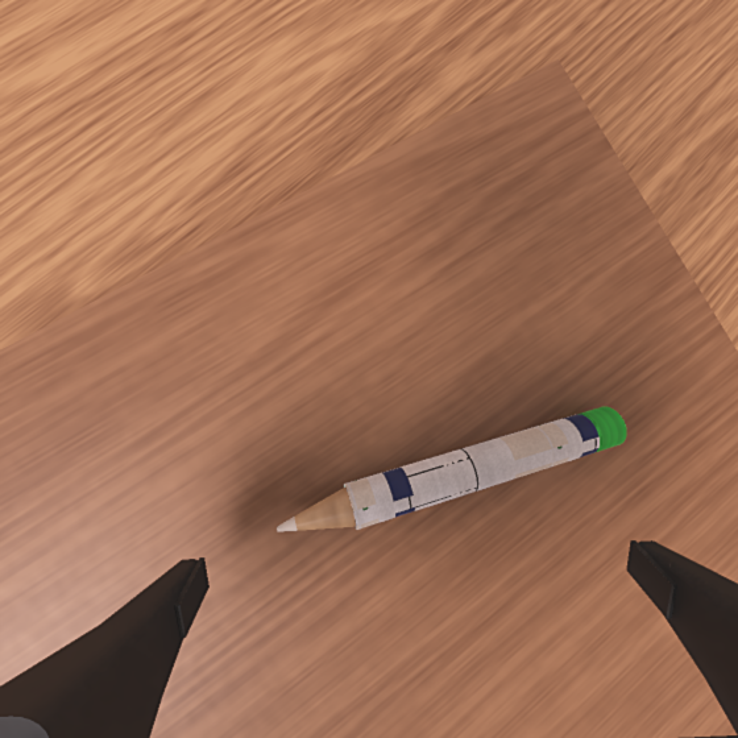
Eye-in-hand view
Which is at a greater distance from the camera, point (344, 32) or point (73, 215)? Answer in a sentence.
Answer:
That's point (344, 32).
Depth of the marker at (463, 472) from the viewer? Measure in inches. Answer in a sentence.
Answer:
The marker at (463, 472) sits about 4.7 inches away.
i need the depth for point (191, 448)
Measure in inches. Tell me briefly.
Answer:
Approximately 4.7 inches.
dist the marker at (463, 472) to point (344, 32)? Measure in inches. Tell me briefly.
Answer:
approx 5.8 inches
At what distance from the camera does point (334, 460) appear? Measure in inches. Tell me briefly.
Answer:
Approximately 5.0 inches.
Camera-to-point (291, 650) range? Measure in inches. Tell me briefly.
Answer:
Somewhere near 4.7 inches.
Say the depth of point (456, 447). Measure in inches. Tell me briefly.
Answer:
Estimated at 5.3 inches.
